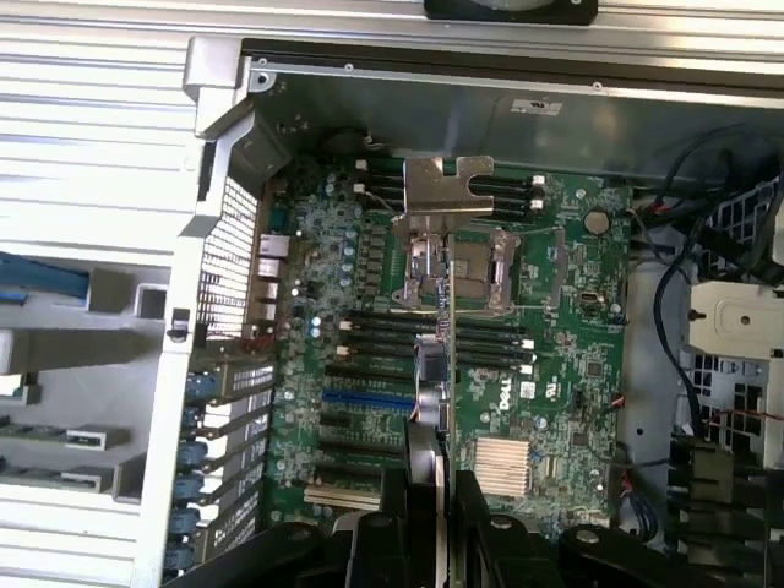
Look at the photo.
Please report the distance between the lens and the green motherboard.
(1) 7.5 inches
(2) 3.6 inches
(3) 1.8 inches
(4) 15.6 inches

(4)

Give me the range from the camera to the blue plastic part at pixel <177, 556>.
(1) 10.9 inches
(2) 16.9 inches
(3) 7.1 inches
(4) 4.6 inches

(1)

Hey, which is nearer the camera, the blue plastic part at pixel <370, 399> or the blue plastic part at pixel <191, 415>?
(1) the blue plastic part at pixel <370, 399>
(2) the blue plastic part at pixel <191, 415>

(2)

